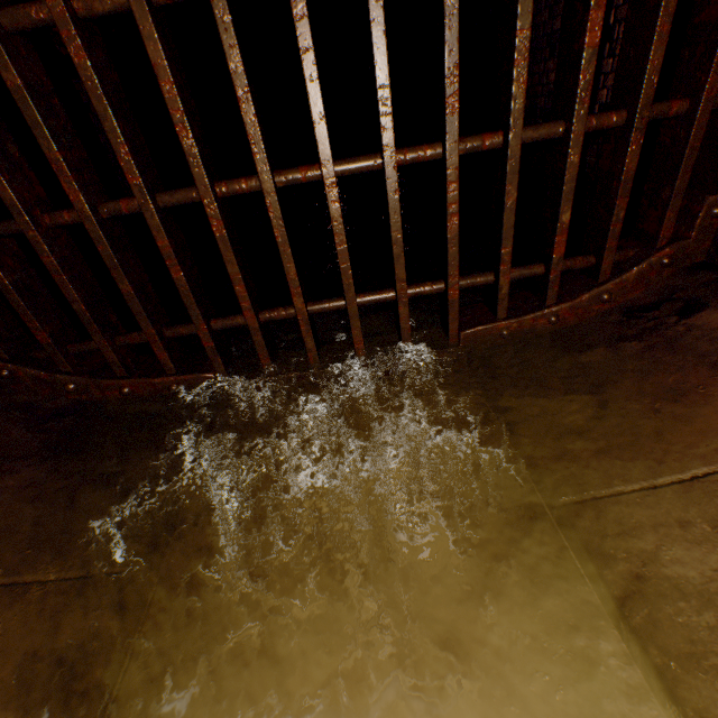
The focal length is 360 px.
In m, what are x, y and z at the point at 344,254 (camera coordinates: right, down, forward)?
(-0.08, -0.57, 1.95)

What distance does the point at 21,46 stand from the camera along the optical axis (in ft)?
4.92

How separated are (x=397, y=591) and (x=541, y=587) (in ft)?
1.66

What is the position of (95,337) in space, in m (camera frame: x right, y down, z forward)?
(-1.54, -0.13, 2.11)

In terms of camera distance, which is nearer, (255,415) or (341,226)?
(341,226)

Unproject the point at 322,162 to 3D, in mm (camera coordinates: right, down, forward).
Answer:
(-173, -932, 1699)

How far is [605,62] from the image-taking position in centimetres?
266

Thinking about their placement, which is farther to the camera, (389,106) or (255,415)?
(255,415)

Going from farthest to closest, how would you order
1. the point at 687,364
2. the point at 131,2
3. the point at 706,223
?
the point at 706,223 → the point at 687,364 → the point at 131,2

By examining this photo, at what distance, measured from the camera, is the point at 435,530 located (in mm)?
1495

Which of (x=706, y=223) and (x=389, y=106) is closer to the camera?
(x=389, y=106)

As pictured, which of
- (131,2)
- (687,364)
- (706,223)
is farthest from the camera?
(706,223)

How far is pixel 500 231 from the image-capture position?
196cm

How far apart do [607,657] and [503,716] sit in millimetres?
367

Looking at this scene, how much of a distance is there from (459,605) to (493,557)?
22 centimetres

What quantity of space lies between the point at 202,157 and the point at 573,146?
5.83 feet

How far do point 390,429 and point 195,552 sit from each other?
109 cm

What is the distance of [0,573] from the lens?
1.43 meters

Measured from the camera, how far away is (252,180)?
5.87 feet

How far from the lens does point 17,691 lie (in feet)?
3.70

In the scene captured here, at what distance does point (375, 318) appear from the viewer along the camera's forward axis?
10.3ft

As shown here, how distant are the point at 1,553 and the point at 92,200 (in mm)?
1628

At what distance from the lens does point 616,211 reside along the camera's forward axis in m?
1.92
